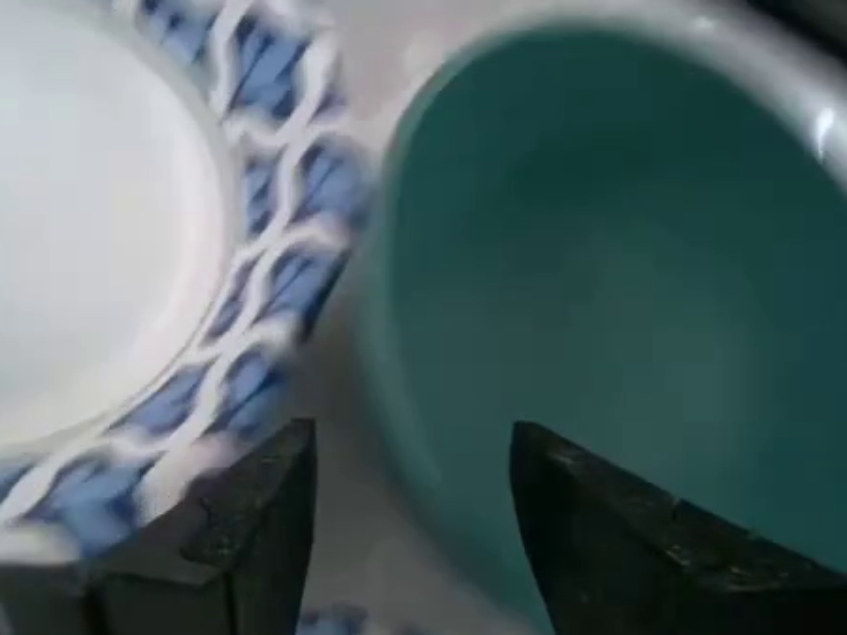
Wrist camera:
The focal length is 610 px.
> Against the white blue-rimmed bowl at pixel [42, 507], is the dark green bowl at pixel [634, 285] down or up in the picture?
up
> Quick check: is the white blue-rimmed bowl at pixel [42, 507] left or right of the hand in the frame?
left
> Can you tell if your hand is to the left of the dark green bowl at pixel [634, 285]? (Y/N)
Y.
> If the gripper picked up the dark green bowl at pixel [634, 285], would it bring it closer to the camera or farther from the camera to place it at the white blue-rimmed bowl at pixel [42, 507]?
closer
